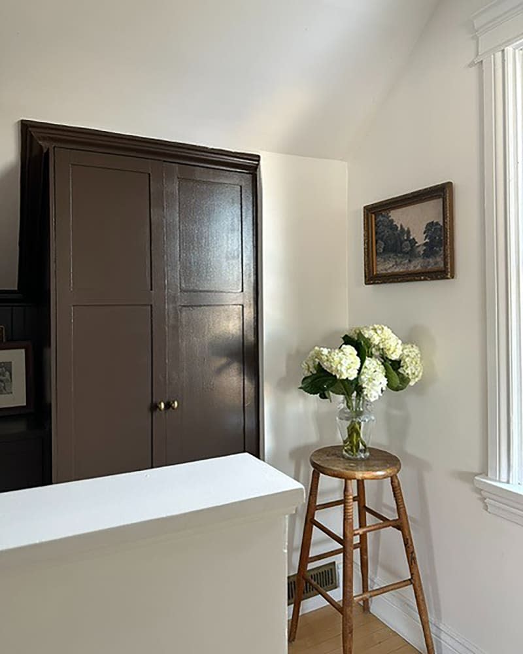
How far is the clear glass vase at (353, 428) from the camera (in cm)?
200.8
